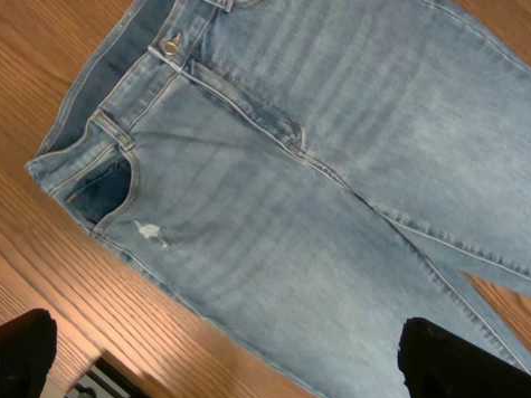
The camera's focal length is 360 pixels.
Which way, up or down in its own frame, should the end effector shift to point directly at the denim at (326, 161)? Down.
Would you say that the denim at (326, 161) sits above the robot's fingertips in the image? Yes.
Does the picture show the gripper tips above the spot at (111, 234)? No.
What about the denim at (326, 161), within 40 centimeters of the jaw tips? Yes.
